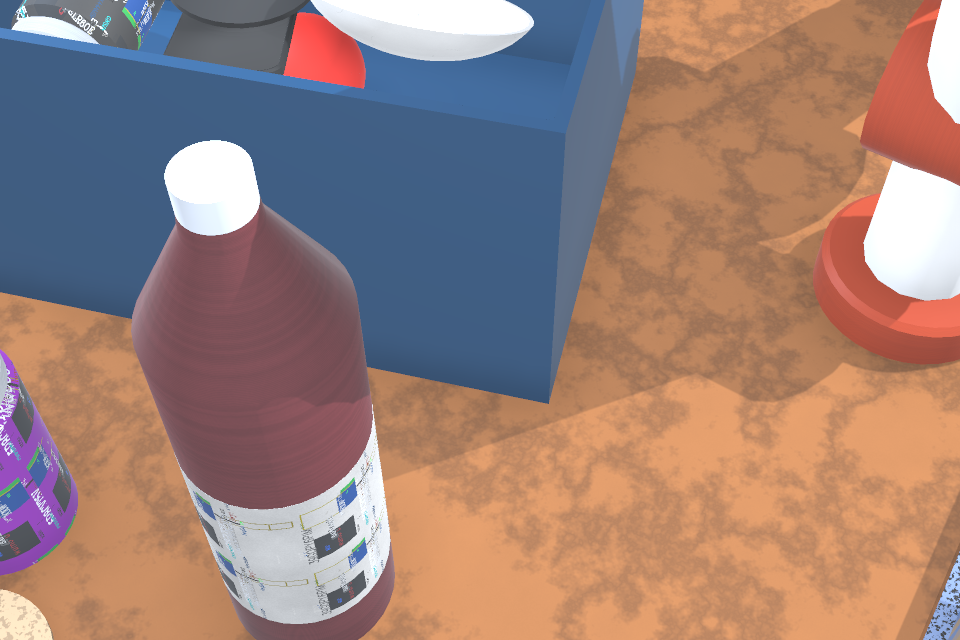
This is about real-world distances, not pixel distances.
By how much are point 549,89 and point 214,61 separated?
10.21 inches

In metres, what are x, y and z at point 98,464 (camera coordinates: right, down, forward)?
(-0.219, 0.083, 0.717)

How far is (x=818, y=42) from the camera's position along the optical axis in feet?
3.067

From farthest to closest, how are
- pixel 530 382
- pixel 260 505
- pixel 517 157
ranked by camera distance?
pixel 530 382 → pixel 517 157 → pixel 260 505

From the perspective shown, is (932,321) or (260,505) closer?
(260,505)

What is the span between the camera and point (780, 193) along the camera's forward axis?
0.842 metres

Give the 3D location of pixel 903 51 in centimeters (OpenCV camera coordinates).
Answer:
(21.5, -13.6, 63.6)

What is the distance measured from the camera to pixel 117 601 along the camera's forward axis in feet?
2.184

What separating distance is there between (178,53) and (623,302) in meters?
0.315

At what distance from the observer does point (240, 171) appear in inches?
16.78

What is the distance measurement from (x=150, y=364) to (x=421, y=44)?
34.1 cm

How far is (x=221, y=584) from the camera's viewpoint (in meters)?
0.671

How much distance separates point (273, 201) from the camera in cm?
65.6

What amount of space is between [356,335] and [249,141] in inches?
6.99

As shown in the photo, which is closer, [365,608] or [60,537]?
[365,608]

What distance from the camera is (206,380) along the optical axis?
458 millimetres

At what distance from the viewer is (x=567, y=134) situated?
0.573 meters
